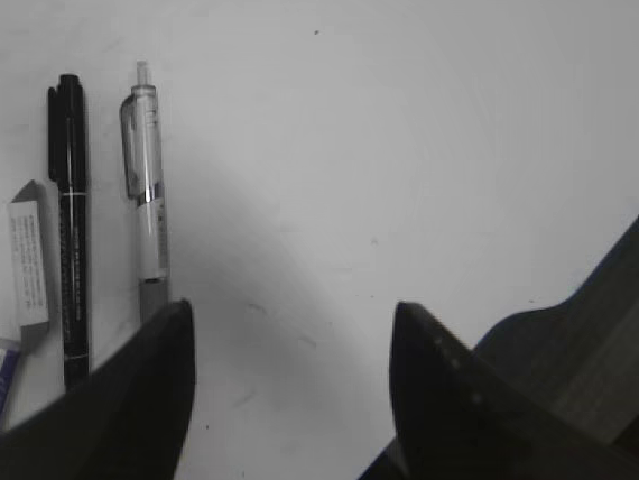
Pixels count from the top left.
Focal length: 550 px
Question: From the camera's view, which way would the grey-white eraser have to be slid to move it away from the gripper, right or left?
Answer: Left.

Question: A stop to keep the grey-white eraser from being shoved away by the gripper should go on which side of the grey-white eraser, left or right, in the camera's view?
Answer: Left.

